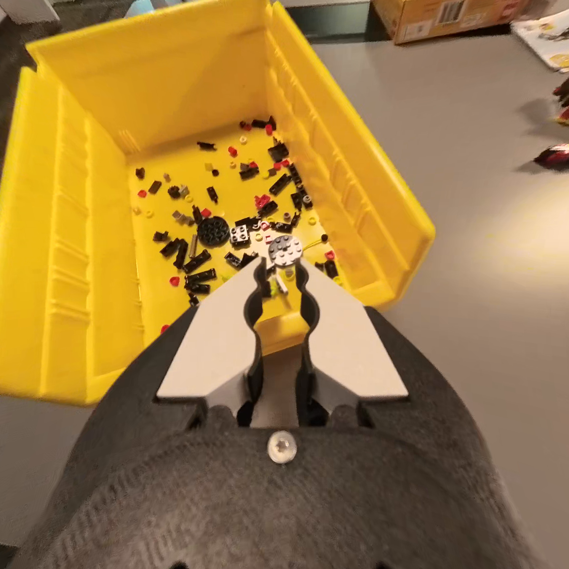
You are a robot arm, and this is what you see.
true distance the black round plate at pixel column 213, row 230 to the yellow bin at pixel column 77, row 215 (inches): 4
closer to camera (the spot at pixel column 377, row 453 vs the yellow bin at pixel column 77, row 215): spot at pixel column 377, row 453
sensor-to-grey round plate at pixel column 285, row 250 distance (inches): 8
